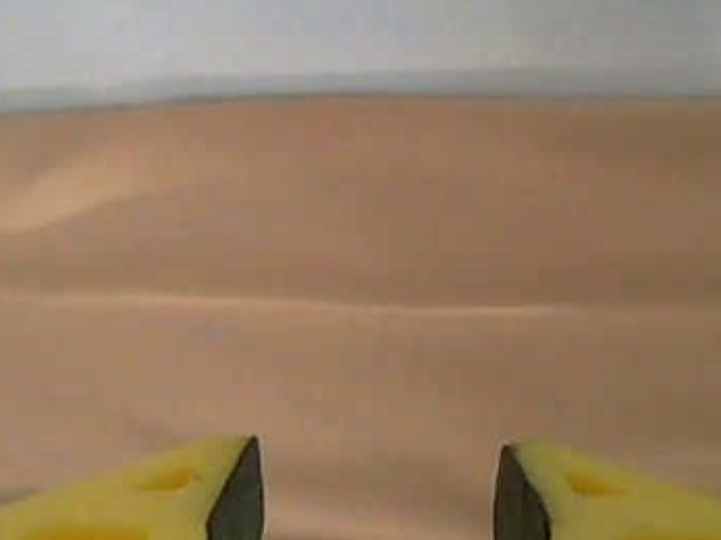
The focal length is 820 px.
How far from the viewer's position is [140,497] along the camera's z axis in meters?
0.077

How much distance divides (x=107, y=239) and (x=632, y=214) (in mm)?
107

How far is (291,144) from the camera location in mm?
154

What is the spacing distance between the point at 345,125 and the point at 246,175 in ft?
0.077

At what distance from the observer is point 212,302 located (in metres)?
0.172

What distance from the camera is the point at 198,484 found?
0.264ft

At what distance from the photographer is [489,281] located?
0.502 feet

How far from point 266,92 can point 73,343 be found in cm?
7.7

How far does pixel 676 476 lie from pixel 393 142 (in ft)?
0.269

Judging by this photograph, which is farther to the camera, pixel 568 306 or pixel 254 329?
pixel 254 329

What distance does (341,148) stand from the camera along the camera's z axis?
0.497ft

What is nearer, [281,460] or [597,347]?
[597,347]

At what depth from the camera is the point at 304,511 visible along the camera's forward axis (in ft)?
0.605

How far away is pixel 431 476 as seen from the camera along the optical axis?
0.172 meters

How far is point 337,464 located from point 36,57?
4.15 inches

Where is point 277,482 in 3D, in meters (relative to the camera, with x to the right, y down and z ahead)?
(-0.018, 0.046, 0.184)

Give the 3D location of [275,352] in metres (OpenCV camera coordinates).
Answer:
(-0.018, 0.017, 0.172)

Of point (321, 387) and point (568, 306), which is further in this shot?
point (321, 387)

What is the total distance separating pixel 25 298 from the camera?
0.187m

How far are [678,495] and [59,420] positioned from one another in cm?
15.6

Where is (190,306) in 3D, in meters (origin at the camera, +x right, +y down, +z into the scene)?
(-0.036, 0.007, 0.174)
